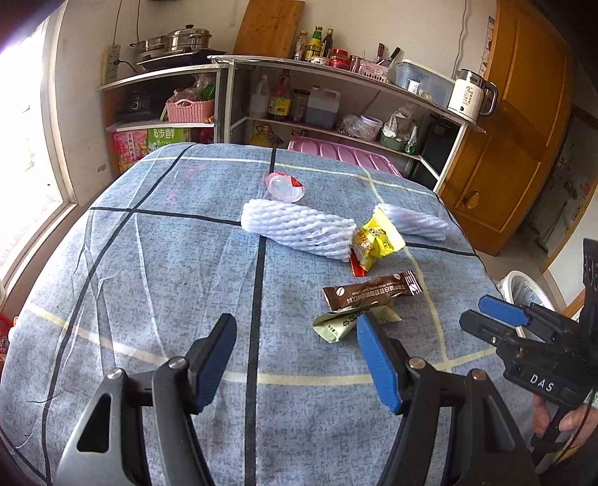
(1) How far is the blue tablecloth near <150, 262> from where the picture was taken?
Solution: 176 millimetres
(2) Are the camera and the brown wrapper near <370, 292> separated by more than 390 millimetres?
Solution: Nope
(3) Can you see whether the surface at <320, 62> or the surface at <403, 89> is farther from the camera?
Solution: The surface at <320, 62>
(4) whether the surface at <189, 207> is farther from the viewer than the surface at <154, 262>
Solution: Yep
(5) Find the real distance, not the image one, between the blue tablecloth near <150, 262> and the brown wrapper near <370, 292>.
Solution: 196 millimetres
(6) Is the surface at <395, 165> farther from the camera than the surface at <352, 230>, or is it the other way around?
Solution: The surface at <395, 165>
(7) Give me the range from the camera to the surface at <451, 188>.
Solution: 1012 millimetres
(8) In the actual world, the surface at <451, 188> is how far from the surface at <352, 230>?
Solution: 1186 millimetres
